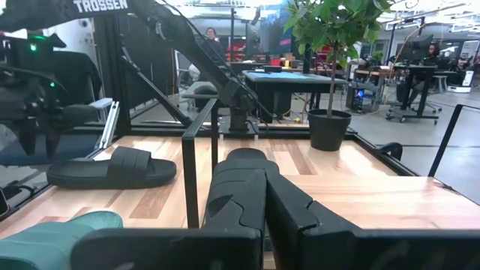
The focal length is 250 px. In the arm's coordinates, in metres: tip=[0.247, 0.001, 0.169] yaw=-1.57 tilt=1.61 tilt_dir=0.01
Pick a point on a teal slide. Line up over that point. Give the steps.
Teal slide: at (52, 236)
Where the gripper would land: below the image
Error right in the image ~ -0.204 m
Error up in the image ~ 0.113 m
Image right, in the arm's axes = (cos(yaw), sin(yaw)) = (cos(-1.57), sin(-1.57)) = (0.001, -1.000)
Image up, in the arm's axes = (-sin(yaw), cos(yaw)) = (1.000, 0.001)
Move = error right * image right + error up * image up = -0.204 * (0.001, -1.000) + 0.113 * (1.000, 0.001) = (0.113, 0.204) m
New position = tip + move = (0.247, 0.001) + (0.113, 0.204) = (0.360, 0.205) m
Length of the move = sqrt(0.113**2 + 0.204**2) = 0.233 m
Lined up already (within 0.02 m)? 0.233 >= 0.02, so no
